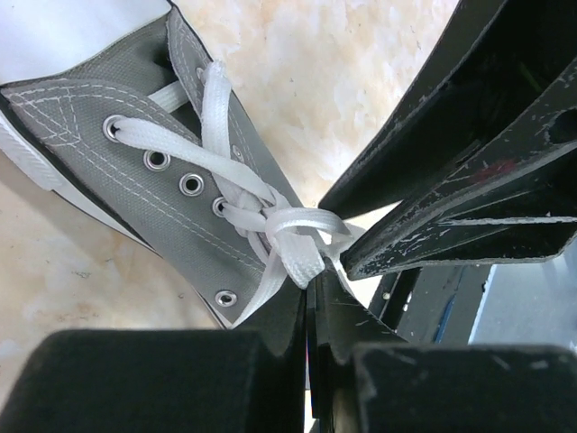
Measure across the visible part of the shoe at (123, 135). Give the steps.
Physical span ≈ 7.6 cm
Edges: (55, 191), (216, 61)
Span in pixels = √((216 − 55)² + (191 − 61)²) = 207 px
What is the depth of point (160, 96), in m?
0.14
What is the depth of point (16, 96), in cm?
11.9
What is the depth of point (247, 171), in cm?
14.5
